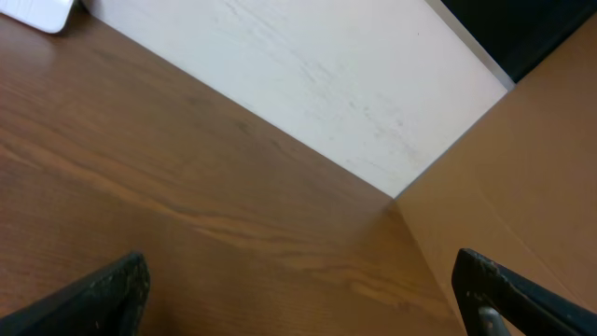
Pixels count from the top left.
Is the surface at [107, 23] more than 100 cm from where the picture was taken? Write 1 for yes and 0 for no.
0

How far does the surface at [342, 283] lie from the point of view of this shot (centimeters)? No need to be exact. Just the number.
39

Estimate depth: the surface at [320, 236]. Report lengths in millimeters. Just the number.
433

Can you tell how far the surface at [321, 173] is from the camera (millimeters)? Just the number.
594

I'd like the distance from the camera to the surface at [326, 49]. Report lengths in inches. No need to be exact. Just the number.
21

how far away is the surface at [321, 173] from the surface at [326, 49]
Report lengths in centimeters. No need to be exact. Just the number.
23

